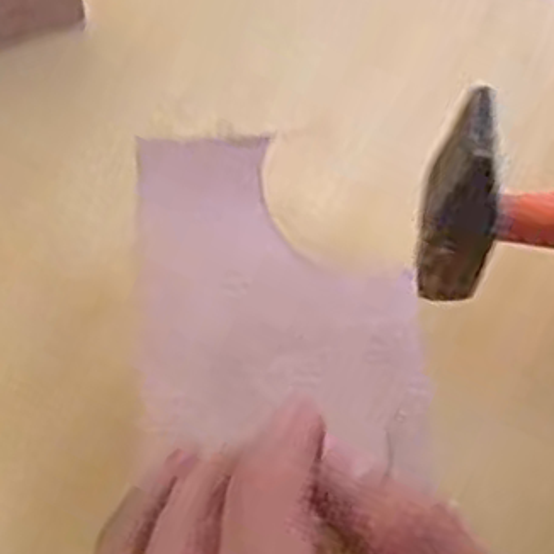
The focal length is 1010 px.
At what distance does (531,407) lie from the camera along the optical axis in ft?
1.233

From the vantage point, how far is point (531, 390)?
37.8cm

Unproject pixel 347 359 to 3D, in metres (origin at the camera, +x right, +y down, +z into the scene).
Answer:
(0.018, 0.021, 0.259)

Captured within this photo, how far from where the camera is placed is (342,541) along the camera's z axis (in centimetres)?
19.6

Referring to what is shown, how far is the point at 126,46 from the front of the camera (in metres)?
0.386

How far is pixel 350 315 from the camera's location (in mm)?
264

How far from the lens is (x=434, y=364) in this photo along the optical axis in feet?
1.239

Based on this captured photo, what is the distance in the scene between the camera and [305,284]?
26.6 centimetres

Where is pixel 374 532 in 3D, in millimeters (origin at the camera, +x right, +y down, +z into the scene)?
(18, 49, 194)

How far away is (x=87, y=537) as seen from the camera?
31.9 cm

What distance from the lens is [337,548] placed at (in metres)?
0.195

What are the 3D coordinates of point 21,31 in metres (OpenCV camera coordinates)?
(-0.096, -0.091, 0.376)
